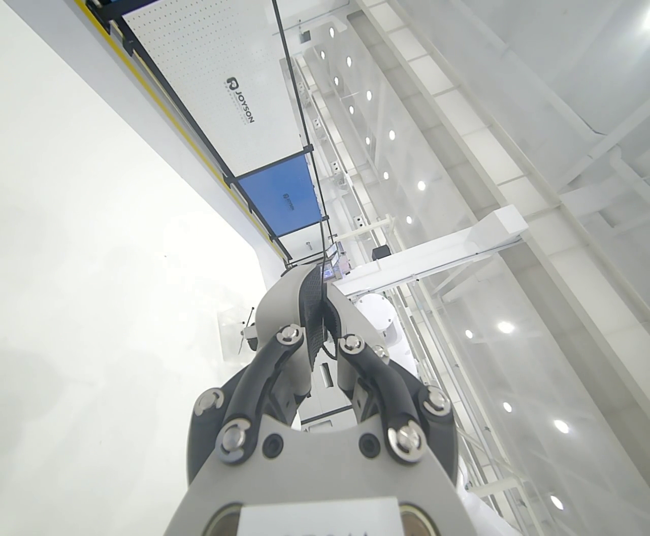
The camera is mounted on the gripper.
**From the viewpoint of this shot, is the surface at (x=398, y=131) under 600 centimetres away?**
Yes.

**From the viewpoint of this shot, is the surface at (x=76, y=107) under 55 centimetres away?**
Yes.

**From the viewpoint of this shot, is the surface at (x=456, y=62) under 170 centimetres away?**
No.

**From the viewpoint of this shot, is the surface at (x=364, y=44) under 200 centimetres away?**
No.

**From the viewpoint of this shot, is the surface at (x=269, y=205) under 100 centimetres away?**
No.

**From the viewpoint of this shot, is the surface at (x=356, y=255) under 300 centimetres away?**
No.

